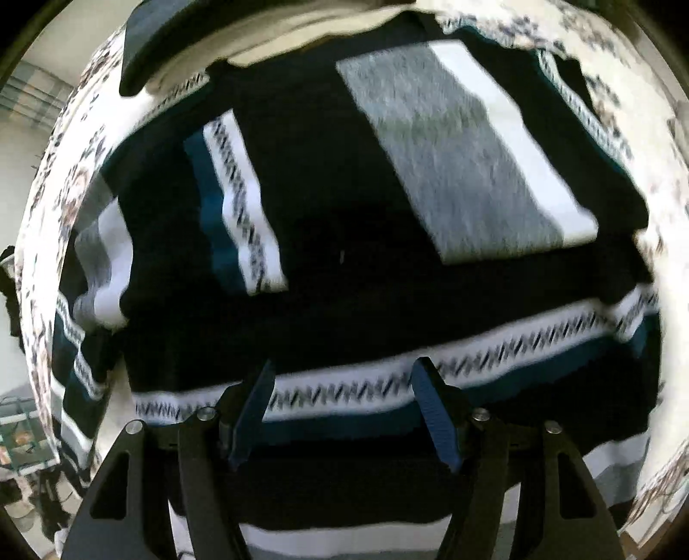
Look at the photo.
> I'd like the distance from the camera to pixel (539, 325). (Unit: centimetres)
12.1
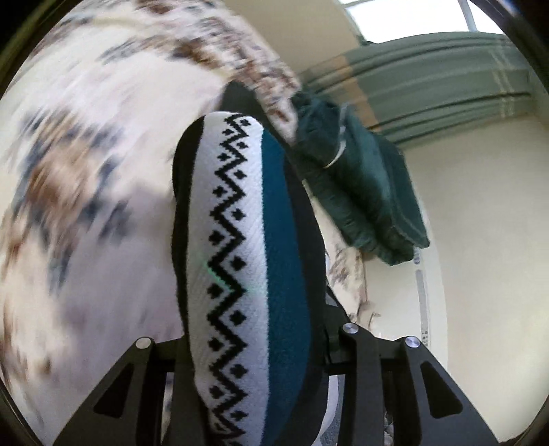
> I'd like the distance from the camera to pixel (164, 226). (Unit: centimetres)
26.1
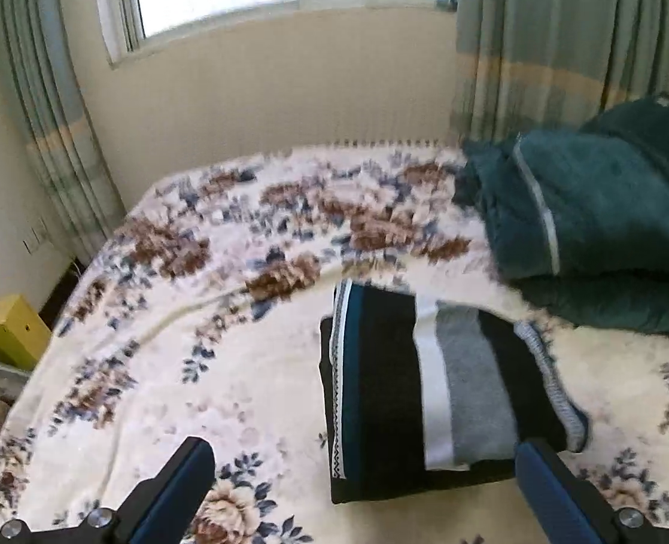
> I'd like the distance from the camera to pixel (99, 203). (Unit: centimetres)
165.9
